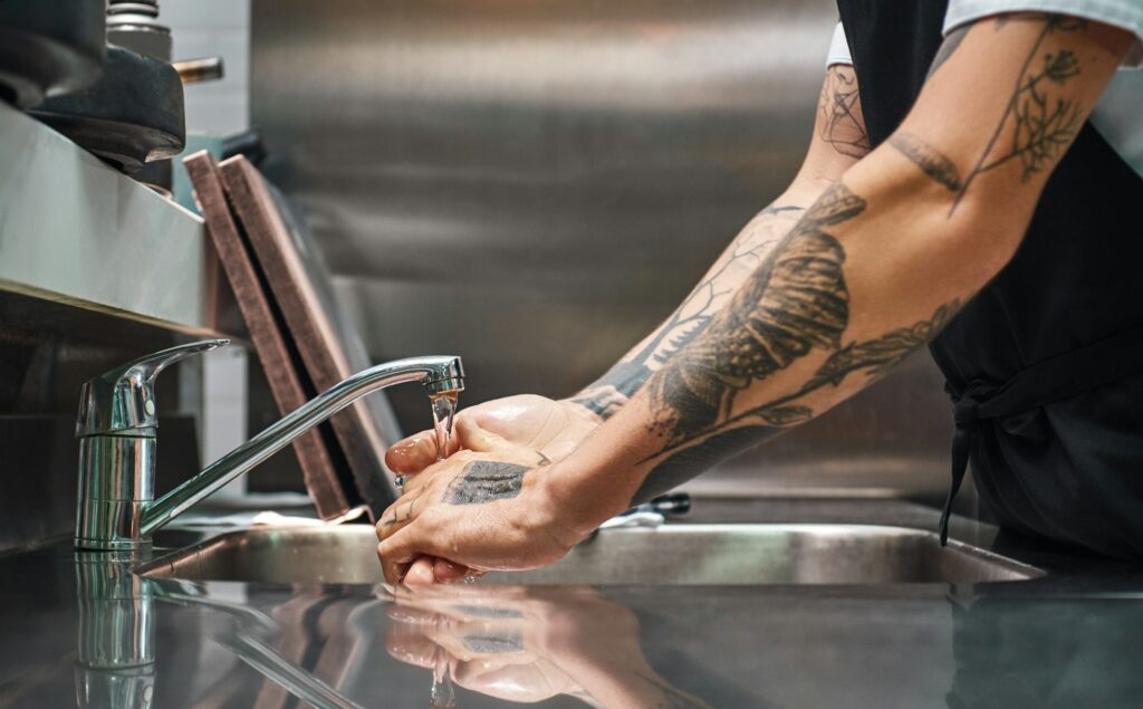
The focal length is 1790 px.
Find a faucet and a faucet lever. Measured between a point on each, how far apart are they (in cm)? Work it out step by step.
Faucet: at (137, 425), depth ≈ 107.6 cm
Faucet lever: at (130, 391), depth ≈ 107.2 cm
Gap across the image ≈ 2.1 cm
Depth gap = 107.6 − 107.2 = 0.4 cm
Straight-line distance = √(gap across the image² + depth gap²) = √(2.1² + 0.4²) = 2.1 cm
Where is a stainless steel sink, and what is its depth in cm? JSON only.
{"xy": [618, 558], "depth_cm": 130.9}
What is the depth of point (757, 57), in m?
1.709
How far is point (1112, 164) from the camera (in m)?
0.976
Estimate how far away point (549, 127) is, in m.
1.714
